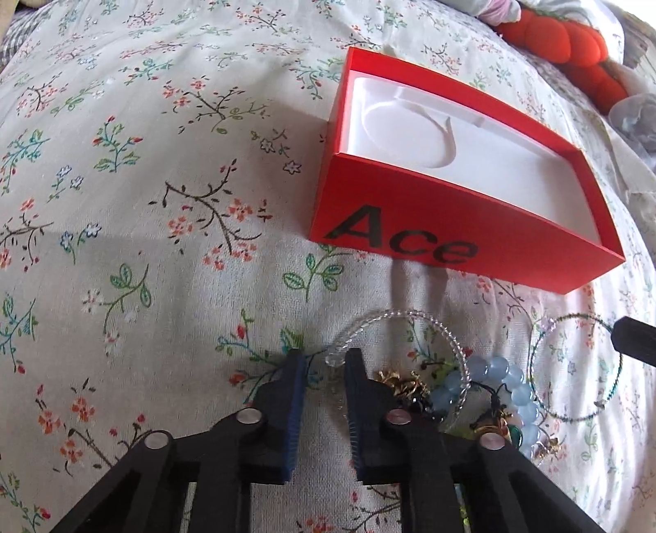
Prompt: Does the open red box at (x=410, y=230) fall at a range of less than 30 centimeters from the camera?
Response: Yes.

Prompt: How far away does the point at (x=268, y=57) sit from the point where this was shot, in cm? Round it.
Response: 20 centimeters.

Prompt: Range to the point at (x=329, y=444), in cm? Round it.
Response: 11 centimeters.

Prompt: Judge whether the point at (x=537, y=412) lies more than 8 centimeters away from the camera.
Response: Yes.

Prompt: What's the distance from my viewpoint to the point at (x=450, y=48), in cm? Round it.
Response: 29 centimeters.

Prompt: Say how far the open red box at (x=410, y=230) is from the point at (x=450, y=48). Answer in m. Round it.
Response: 0.35 meters.

